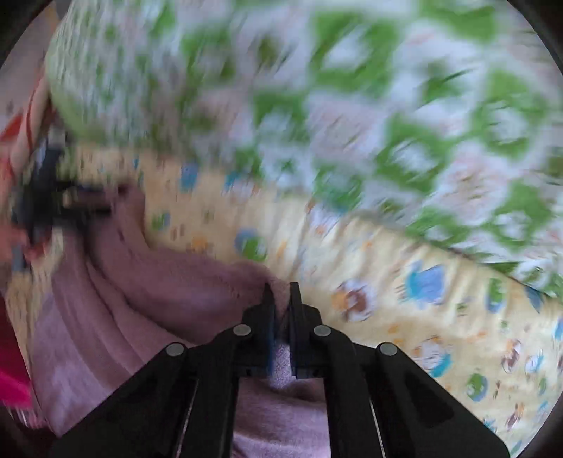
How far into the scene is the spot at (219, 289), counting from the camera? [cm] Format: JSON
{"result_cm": 14.1}
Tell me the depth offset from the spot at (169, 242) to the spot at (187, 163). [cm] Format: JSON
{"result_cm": 3.5}
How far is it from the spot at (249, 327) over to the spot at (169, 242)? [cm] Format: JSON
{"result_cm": 15.3}
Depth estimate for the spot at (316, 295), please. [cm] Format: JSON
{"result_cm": 15.6}
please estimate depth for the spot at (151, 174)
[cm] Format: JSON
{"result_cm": 24.5}
